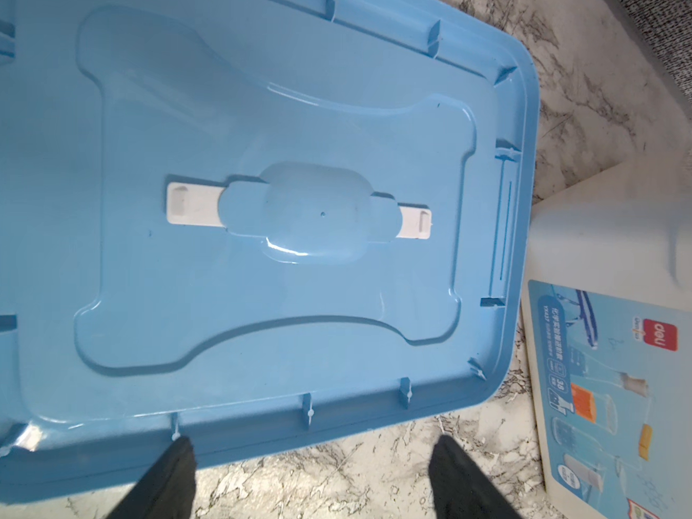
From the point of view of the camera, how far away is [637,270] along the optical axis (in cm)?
22.3

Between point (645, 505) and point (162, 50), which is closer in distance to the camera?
point (162, 50)

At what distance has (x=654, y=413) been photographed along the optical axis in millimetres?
241

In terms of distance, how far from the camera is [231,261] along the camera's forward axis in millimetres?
180

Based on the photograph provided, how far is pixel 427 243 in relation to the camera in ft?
0.812

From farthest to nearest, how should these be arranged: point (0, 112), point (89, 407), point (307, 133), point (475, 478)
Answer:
point (307, 133) → point (89, 407) → point (0, 112) → point (475, 478)

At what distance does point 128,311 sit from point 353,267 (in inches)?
4.92

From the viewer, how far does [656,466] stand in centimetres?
25.2

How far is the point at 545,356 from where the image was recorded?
0.984 feet

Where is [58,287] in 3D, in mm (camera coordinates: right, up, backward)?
(-127, -11, -142)

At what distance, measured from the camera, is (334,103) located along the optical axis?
201 millimetres

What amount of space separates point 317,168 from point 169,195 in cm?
8.1

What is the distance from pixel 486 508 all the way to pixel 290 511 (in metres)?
0.193

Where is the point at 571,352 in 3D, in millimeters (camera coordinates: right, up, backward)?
(164, -64, -278)

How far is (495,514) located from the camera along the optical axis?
0.071 m

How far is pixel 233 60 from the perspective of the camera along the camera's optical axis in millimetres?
171

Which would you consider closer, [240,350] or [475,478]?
[475,478]

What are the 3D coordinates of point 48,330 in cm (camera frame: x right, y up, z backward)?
(-13.1, -2.9, -14.2)

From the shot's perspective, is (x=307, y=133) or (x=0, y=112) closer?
(x=0, y=112)

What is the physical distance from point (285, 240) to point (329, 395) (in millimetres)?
98

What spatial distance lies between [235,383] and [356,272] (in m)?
0.093

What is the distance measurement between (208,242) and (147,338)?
53 mm

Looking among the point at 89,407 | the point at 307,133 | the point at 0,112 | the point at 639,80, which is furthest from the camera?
the point at 639,80
